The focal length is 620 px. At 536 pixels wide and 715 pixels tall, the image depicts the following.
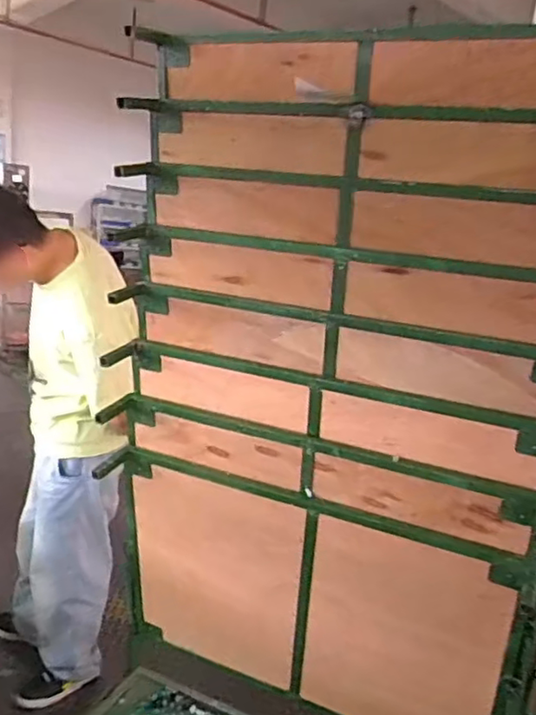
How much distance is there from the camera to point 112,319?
1.529m

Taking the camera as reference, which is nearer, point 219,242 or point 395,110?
point 395,110

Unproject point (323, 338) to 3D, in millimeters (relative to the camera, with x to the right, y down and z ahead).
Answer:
(107, -36, 1175)

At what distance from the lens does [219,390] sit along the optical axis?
1.270m

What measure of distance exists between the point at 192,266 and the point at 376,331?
40.6 centimetres

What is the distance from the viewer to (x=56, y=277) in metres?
1.553

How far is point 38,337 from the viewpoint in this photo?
1653mm

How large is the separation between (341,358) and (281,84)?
54.7 cm

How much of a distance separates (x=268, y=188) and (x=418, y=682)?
1.008m

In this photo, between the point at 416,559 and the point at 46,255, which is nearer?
the point at 416,559

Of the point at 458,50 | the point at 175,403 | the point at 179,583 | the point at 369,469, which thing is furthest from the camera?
the point at 179,583

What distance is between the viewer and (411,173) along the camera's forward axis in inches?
45.21

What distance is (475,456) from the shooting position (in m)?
1.057

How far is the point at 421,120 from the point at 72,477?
129.2 cm

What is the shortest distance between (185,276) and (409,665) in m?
0.896

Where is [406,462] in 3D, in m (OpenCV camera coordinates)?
(0.252, 0.191, 1.117)

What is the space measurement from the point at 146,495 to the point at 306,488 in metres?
0.405

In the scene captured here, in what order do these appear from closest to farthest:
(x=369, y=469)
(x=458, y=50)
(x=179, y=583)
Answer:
(x=458, y=50) < (x=369, y=469) < (x=179, y=583)

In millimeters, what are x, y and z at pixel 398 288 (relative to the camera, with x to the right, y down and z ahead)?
(229, -121, 1079)

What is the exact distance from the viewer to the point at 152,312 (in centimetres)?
130.9

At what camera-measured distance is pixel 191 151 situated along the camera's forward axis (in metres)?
1.248

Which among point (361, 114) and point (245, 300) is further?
point (245, 300)

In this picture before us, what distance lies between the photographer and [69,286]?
153.8 cm
